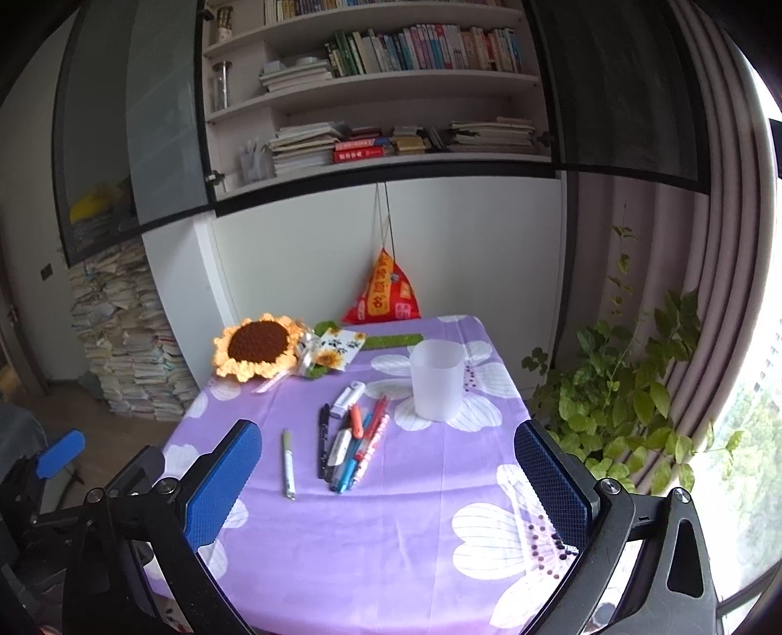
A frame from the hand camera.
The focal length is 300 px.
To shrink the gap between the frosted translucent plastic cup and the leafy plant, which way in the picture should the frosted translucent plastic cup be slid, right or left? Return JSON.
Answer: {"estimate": "right"}
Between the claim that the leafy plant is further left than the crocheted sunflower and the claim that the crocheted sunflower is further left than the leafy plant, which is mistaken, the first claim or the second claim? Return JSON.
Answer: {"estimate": "the first claim"}
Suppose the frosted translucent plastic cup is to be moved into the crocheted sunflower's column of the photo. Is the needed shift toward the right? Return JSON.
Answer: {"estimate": "no"}
